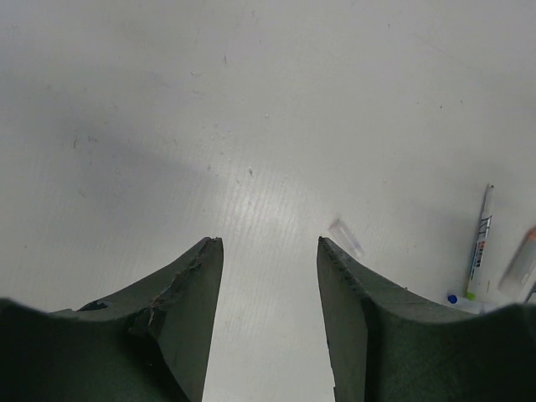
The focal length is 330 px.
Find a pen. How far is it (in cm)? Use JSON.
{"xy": [487, 215], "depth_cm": 36.7}
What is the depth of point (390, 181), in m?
0.32
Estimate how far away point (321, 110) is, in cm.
29.0
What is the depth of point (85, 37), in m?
0.23
